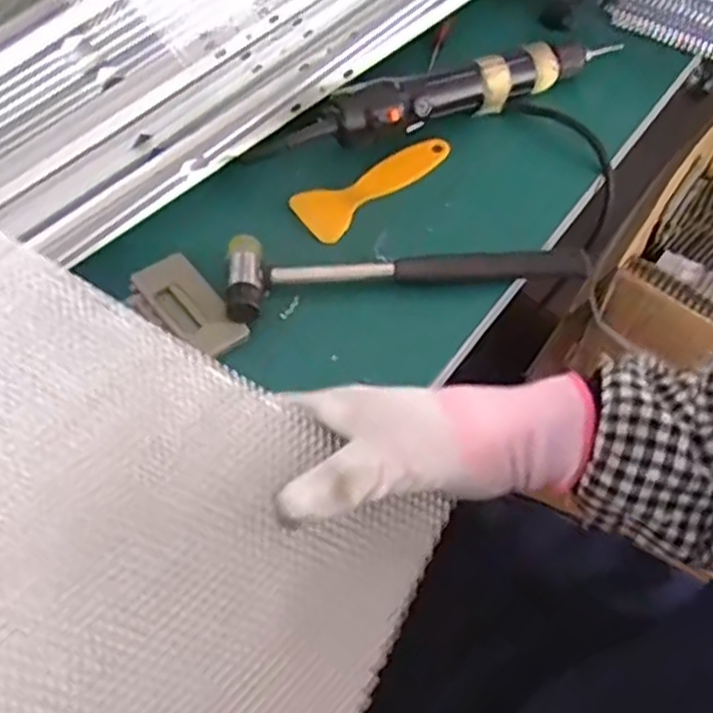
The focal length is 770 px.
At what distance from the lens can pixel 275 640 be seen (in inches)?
14.75

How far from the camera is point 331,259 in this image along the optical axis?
1.792ft

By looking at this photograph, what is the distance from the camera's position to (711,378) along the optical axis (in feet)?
1.267

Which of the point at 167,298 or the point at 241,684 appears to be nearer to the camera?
the point at 241,684

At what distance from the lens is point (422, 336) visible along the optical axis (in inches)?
21.16

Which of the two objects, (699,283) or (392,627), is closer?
(392,627)

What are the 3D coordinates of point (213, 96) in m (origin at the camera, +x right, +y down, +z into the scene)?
(-0.105, -0.191, 0.566)

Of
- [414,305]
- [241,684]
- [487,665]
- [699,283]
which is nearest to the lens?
[241,684]

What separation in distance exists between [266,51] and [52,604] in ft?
1.392

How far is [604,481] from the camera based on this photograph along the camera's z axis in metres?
0.363

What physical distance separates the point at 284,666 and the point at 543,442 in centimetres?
16.6

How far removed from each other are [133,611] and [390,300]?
10.59 inches

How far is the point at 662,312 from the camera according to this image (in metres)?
0.658

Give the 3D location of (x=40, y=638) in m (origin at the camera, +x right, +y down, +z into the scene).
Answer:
(-0.132, 0.118, 0.324)

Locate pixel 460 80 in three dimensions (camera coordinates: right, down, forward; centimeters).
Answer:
(7.7, -20.4, 56.9)

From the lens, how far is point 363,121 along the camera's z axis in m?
0.544

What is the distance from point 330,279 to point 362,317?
3.5cm

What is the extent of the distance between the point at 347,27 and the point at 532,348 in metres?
0.389

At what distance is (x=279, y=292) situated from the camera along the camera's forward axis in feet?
1.718

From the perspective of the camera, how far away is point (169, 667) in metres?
0.355

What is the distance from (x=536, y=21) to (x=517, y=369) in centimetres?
35.2

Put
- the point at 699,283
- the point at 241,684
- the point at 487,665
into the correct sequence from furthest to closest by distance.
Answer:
the point at 699,283
the point at 487,665
the point at 241,684

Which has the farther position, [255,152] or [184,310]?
[255,152]
